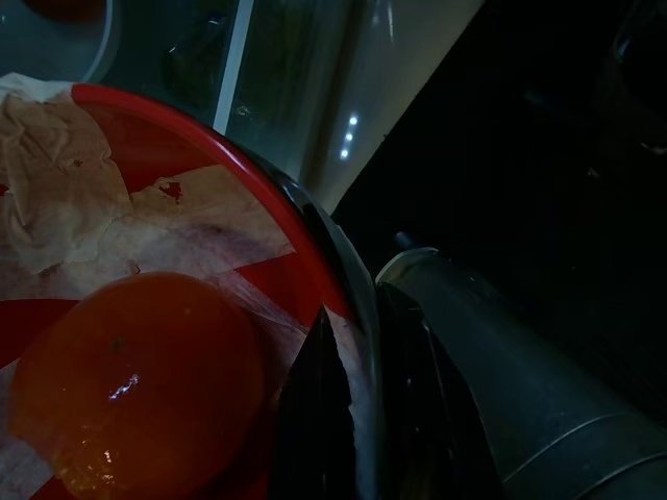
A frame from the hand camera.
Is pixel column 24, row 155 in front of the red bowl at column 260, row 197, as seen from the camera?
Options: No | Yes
No
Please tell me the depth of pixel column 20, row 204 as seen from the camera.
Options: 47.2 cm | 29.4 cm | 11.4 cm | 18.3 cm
11.4 cm
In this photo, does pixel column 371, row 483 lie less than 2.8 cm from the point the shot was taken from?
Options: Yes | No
No
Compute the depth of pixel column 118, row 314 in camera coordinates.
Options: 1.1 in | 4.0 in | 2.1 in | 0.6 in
4.0 in
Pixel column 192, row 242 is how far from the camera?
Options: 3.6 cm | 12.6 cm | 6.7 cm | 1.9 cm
12.6 cm
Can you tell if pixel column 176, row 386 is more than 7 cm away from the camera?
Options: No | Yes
Yes
